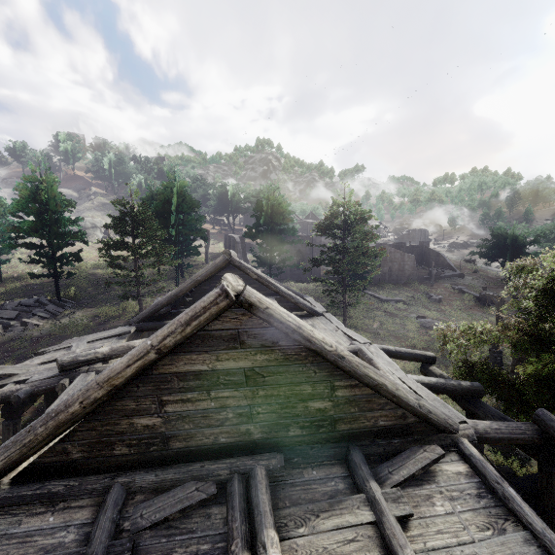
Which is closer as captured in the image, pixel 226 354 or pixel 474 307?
pixel 226 354

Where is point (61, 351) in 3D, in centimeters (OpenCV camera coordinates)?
(-804, 278, 1155)

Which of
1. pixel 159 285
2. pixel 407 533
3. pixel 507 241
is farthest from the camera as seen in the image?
pixel 507 241

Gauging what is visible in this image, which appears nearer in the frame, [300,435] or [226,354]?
[226,354]

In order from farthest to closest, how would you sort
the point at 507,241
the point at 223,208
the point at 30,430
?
the point at 223,208, the point at 507,241, the point at 30,430

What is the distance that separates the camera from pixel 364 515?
4649 millimetres

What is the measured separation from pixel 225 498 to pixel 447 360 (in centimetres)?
2062

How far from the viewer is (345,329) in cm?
1293

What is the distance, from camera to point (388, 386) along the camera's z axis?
5758mm

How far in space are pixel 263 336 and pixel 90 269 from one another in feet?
129

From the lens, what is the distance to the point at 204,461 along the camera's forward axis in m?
5.31

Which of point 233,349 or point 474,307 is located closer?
point 233,349

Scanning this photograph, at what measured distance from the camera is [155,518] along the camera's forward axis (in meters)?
4.50

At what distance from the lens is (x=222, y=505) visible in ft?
15.6

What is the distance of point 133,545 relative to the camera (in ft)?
13.8

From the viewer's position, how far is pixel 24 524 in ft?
14.6

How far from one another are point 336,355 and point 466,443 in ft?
10.7

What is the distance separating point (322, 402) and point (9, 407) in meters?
9.31

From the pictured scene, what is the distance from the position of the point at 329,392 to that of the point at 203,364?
2311 millimetres

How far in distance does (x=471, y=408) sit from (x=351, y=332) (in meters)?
4.64

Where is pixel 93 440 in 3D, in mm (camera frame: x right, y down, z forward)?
(-3044, 2717, 5095)

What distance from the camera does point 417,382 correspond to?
8530 millimetres

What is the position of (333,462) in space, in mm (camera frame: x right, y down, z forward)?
(1035, 3394, 5613)
